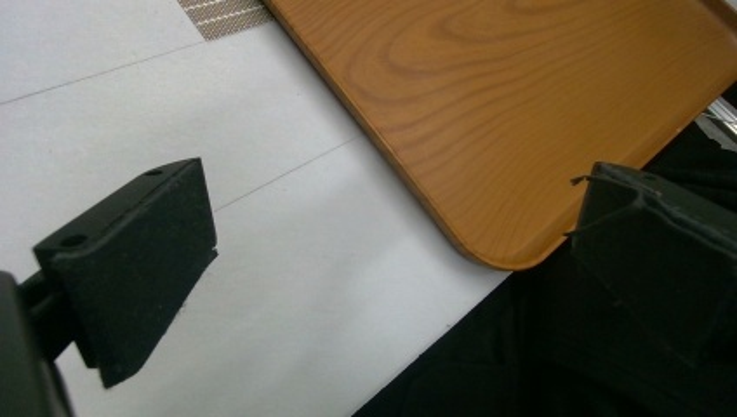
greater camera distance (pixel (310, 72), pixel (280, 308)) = pixel (310, 72)
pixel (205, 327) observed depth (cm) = 15
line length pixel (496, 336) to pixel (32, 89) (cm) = 25
